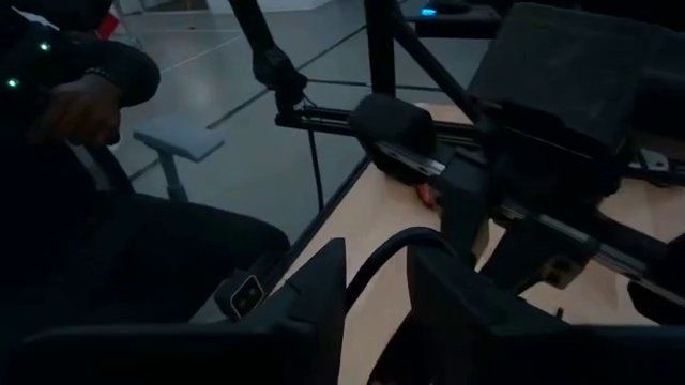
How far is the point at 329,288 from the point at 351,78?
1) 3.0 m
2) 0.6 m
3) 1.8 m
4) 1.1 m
1
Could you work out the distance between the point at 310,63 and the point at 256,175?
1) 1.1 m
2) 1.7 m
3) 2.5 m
2
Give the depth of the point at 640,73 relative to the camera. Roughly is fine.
0.1 m
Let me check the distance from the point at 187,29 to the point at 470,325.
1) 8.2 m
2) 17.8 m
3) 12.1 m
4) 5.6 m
4
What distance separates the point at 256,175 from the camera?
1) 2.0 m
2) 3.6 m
1
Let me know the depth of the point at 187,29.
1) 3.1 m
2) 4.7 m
2
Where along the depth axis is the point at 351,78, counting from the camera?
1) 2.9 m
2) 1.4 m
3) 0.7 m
1
